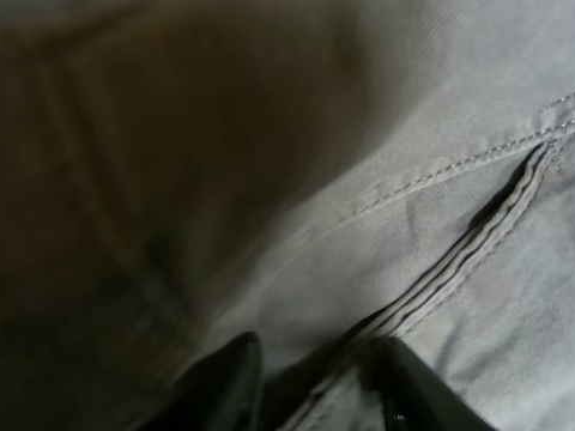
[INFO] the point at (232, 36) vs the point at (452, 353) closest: the point at (232, 36)
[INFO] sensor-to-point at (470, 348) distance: 4.5 in
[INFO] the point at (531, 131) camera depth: 4.2 in
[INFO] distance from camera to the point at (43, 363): 3.5 in
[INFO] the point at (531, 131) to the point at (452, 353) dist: 2.8 in
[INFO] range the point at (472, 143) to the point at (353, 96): 1.5 in
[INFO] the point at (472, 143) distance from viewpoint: 4.1 in
